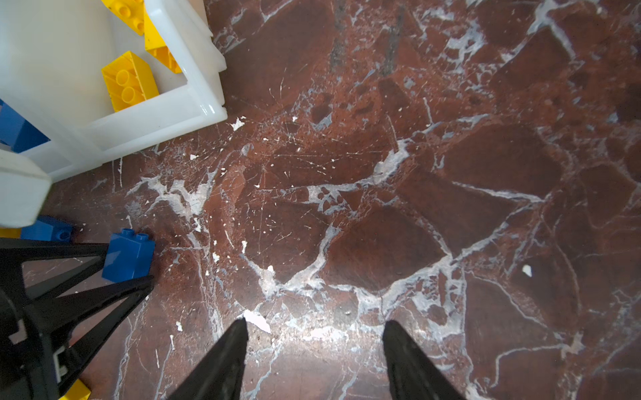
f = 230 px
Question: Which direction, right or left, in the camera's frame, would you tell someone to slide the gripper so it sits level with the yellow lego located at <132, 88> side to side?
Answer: left

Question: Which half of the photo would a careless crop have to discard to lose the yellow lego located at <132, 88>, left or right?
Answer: left

